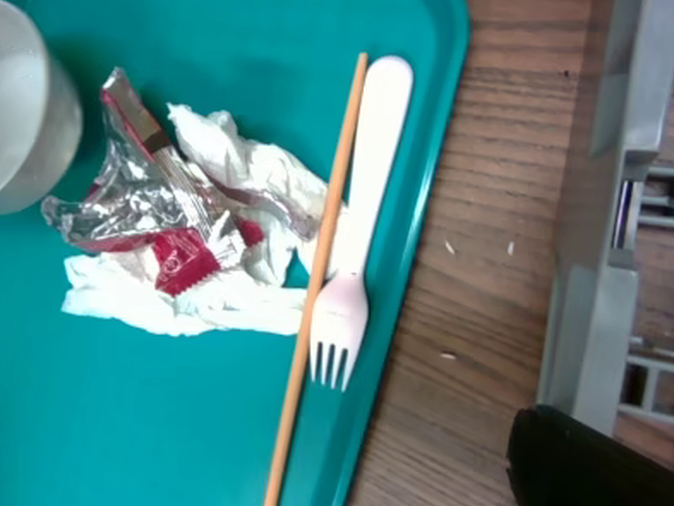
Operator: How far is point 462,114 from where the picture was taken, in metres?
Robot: 0.260 metres
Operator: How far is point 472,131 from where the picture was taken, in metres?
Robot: 0.258 metres
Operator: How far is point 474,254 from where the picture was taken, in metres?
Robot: 0.259 metres
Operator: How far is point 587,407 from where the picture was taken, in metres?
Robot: 0.154 metres
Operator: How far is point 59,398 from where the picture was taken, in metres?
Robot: 0.328 metres
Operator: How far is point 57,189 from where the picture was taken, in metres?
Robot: 0.326 metres
